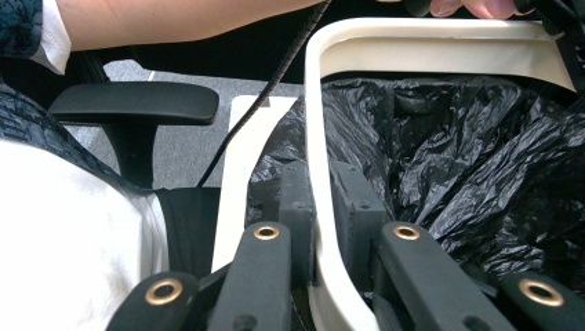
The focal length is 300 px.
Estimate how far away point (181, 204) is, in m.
0.543
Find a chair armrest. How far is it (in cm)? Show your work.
Location: (134, 104)
Edges: (53, 103), (218, 103)
Size in pixels = 218 - 53 = 165 px
Real size ≈ 26.7 cm
Distance = focal length · real size / size in pixels = 300 · 26.7 / 165 = 48.5 cm
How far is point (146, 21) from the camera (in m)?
0.325
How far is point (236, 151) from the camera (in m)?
0.530
